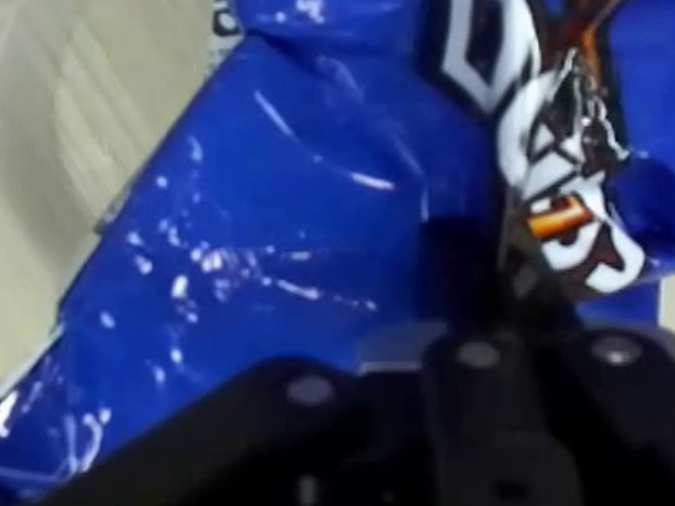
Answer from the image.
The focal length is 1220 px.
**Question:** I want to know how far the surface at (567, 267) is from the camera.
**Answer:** Around 6.1 inches

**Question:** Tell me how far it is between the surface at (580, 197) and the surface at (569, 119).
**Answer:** Around 0.4 inches

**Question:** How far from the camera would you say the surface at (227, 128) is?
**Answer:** Around 6.0 inches

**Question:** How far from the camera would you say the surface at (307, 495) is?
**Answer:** Around 4.7 inches

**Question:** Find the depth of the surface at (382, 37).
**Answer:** Around 5.8 inches

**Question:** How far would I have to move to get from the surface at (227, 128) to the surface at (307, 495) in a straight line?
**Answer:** Around 2.0 inches

